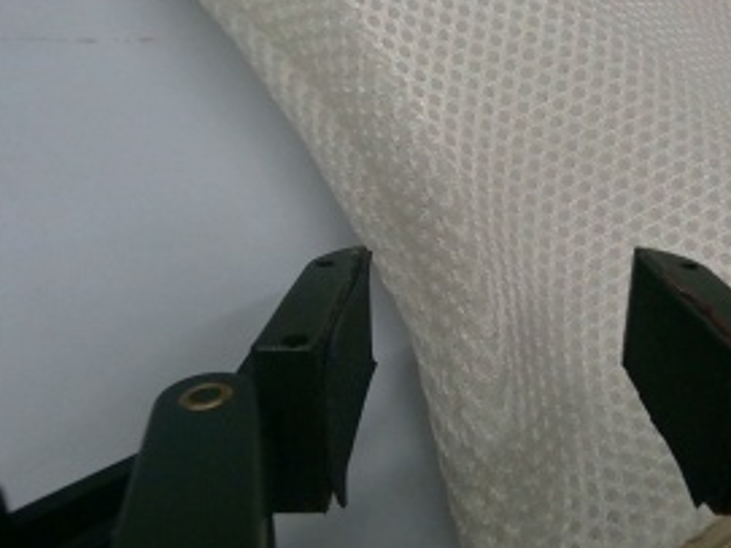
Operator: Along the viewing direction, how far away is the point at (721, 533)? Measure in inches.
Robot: 3.6 in from the camera.
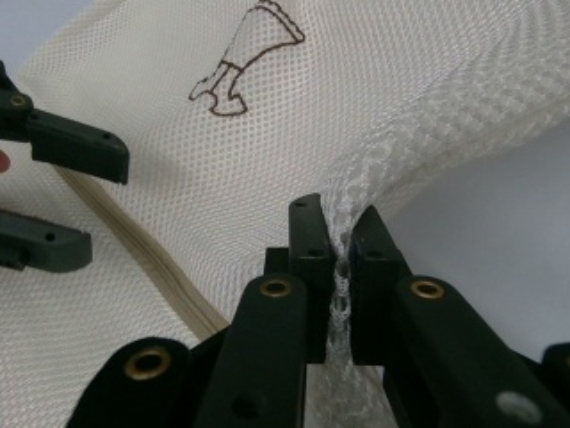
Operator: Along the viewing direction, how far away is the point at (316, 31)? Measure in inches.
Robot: 8.8 in from the camera.
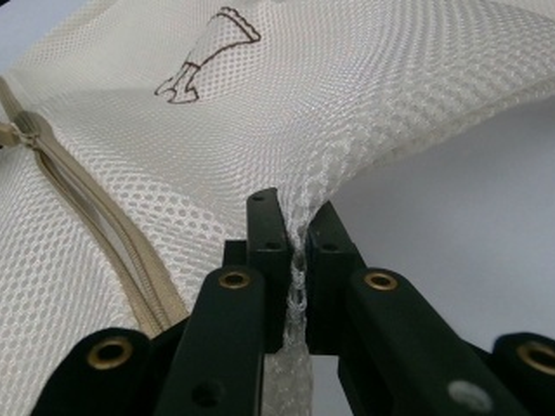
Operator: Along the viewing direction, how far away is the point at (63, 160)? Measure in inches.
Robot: 5.9 in from the camera.
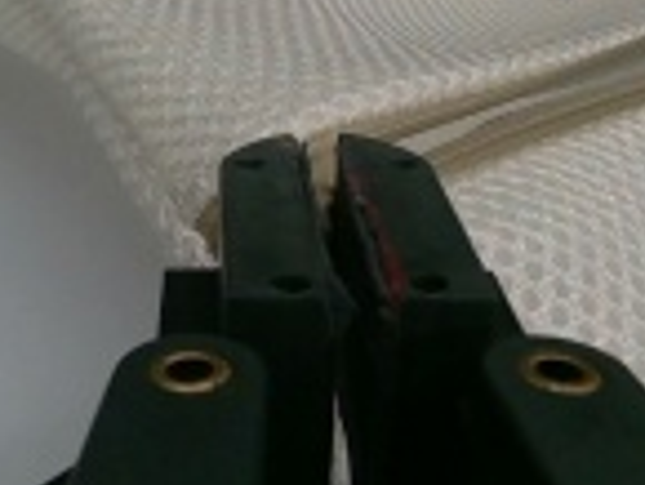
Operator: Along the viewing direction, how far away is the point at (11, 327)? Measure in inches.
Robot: 8.9 in from the camera.
